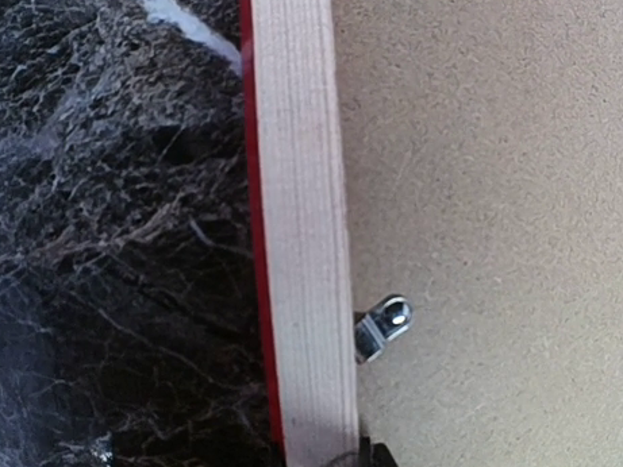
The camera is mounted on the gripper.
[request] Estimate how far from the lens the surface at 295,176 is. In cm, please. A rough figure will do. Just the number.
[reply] 9
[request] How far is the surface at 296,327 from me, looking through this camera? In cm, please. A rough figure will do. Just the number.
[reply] 9
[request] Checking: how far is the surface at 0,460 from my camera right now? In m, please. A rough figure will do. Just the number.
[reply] 0.09
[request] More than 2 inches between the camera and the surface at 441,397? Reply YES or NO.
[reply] YES
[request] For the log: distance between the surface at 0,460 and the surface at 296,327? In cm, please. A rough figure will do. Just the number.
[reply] 8
